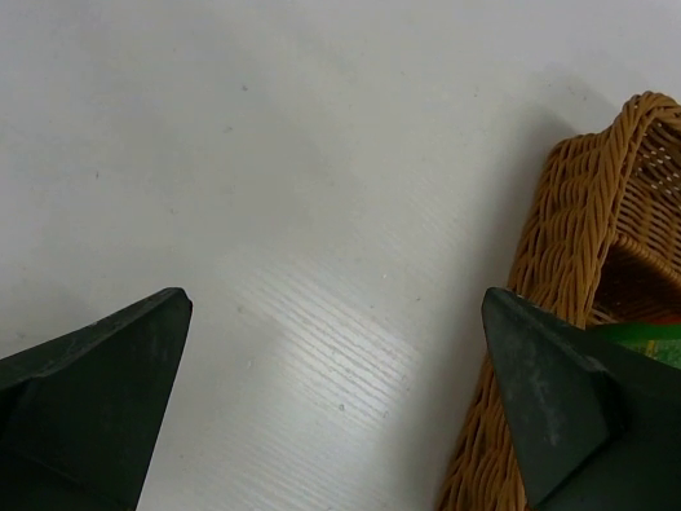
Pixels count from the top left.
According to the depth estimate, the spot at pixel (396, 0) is 11.7 inches from the camera.
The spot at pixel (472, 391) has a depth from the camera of 10.7 inches.
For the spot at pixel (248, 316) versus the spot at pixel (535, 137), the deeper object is the spot at pixel (535, 137).
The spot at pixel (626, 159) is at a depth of 10.2 inches.
